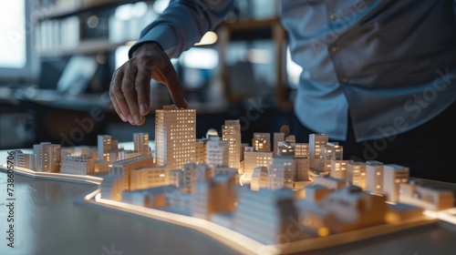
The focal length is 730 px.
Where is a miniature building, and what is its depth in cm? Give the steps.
Pixel: (344, 211)
Endpoints: (300, 219), (386, 205)
Apparent span = √((386 − 300)² + (219 − 205)²) = 87 px
Actual span ≈ 14.9 cm
Distance from the camera = focal length × actual span ÷ apparent span = 730 × 14.9 ÷ 87 = 125.0 cm
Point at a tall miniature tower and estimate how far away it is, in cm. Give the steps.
Pixel: (174, 137)
Endpoints: (167, 175), (175, 107)
Apparent span = √((175 − 167)² + (175 − 107)²) = 68 px
Actual span ≈ 15.7 cm
Distance from the camera = focal length × actual span ÷ apparent span = 730 × 15.7 ÷ 68 = 168.5 cm
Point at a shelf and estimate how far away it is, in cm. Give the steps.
Pixel: (83, 48)
Endpoints: (37, 53), (132, 40)
Apparent span = √((132 − 37)² + (53 − 40)²) = 96 px
Actual span ≈ 53.8 cm
Distance from the camera = focal length × actual span ÷ apparent span = 730 × 53.8 ÷ 96 = 409.1 cm
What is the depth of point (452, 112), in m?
1.777
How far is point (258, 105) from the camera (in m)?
3.285
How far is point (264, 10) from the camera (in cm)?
327.1
